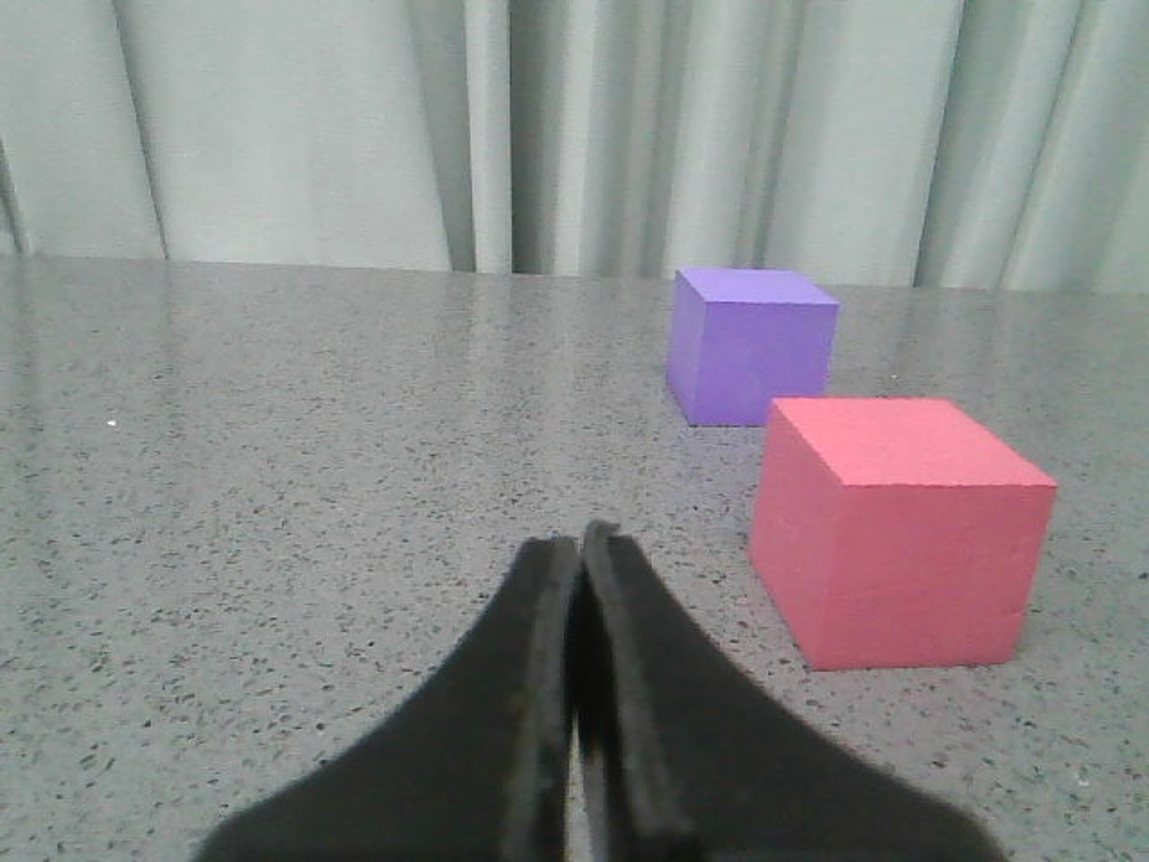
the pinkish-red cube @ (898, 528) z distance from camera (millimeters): 235
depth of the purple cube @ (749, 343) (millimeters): 390
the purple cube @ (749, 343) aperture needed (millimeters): 80
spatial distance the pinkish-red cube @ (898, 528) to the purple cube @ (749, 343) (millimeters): 166
